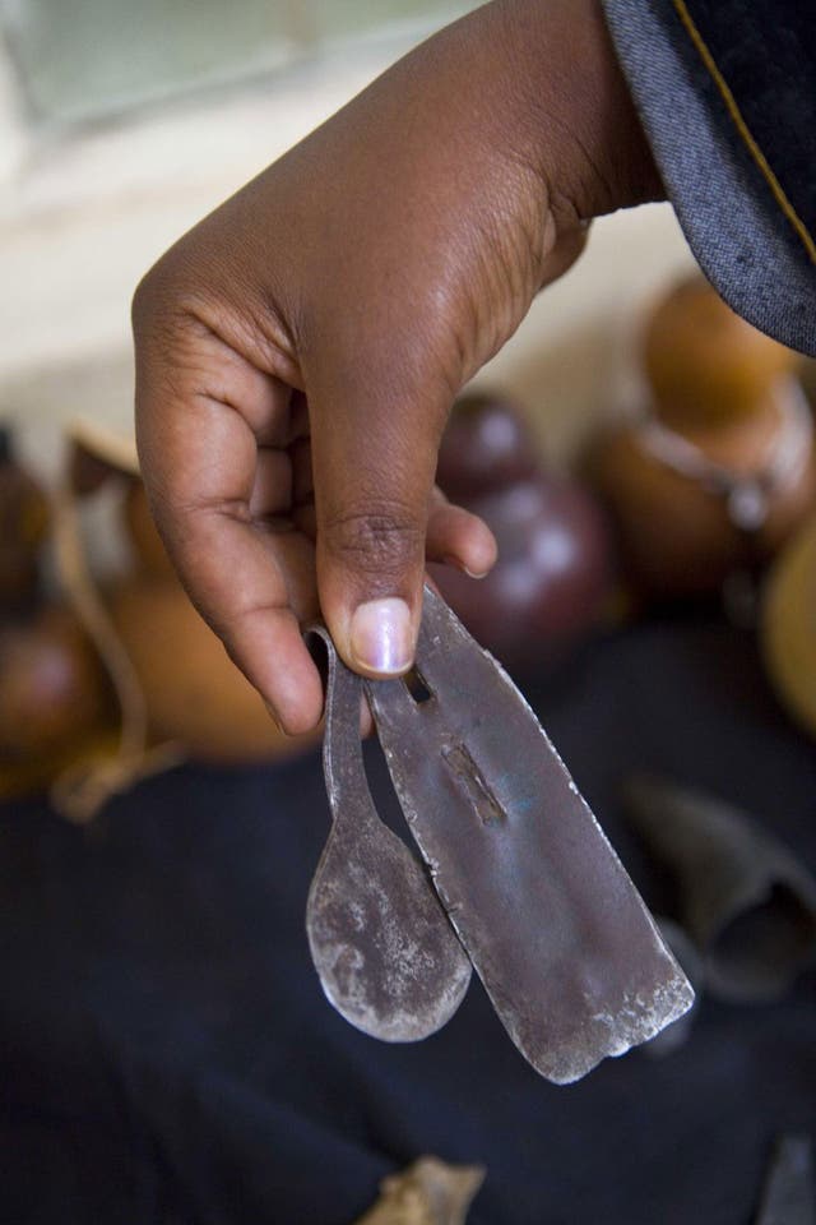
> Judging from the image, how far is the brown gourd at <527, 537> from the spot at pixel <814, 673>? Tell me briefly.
approx 12.7 cm
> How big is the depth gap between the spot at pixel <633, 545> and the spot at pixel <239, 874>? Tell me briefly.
13.4 cm more distance.
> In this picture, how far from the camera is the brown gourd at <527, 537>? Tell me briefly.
Looks like 75.0 cm.
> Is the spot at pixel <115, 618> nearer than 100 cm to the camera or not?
Yep
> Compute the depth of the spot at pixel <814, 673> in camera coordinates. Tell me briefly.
Around 74.3 cm.
